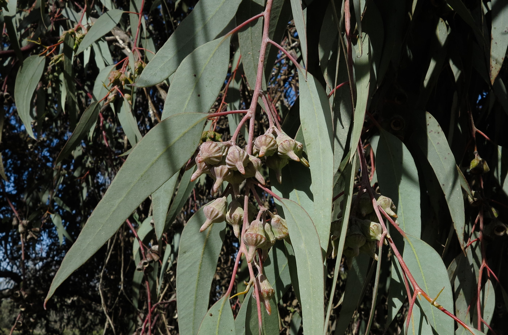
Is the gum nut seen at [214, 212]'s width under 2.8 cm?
yes
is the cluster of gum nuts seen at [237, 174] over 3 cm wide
yes
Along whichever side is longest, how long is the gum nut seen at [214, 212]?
~2.4 cm
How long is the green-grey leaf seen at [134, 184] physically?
~13.7 cm
